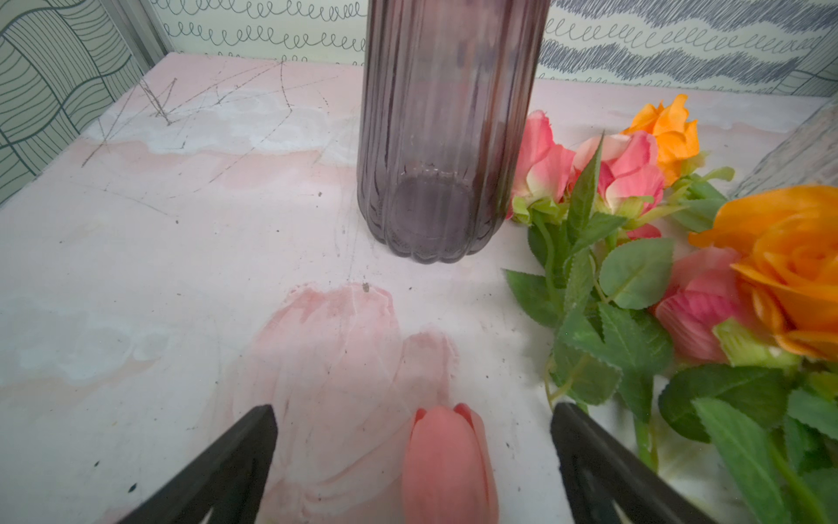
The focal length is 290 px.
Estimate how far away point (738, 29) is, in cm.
34.6
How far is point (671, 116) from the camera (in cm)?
21.5
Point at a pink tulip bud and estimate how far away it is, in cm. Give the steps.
Position in the image: (447, 462)
Opposite edges: (403, 463), (490, 463)
Span in pixels = 490 - 403 = 87 px
True span ~ 3.3 cm
Distance = focal length * true span / span in pixels = 290 * 3.3 / 87 = 11.0 cm
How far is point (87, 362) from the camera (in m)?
0.149
